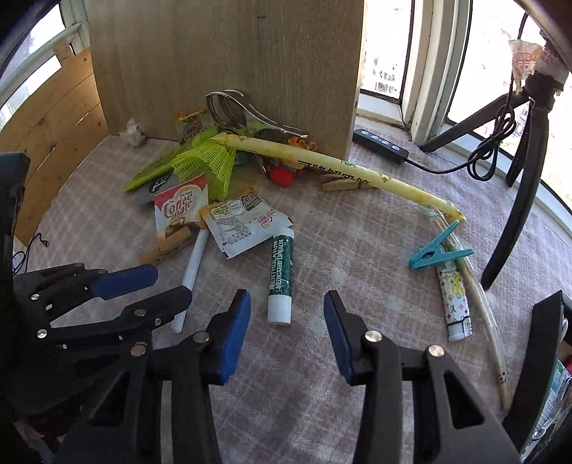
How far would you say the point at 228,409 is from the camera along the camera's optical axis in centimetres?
11.0

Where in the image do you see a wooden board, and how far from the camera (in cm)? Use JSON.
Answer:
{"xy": [228, 64], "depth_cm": 15.2}

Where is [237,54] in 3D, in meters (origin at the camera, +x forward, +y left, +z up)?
(0.141, 0.043, 0.163)

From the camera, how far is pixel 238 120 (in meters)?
0.187

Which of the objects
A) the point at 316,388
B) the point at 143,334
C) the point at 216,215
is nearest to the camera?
the point at 143,334

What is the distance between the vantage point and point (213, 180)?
176 mm

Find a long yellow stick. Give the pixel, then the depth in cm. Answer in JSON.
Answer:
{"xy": [343, 171], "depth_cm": 16.1}

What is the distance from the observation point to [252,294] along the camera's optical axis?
15.1cm

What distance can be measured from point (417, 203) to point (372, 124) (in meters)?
0.130

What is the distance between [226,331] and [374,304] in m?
0.102

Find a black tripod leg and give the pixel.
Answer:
(518, 203)

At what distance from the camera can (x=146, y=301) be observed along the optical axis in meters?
0.105

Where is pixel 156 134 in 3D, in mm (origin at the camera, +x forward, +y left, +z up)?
(275, 207, 164)

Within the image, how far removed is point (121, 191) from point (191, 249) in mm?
171

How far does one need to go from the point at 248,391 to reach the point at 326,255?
112 millimetres

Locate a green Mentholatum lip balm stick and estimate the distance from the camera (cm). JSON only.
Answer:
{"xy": [281, 275], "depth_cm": 14.2}

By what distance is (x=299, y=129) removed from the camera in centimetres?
16.7

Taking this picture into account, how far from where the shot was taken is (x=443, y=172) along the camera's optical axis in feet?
0.586

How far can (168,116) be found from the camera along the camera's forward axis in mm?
235

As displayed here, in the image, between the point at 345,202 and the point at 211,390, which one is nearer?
the point at 211,390

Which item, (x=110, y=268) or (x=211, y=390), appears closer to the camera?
(x=211, y=390)
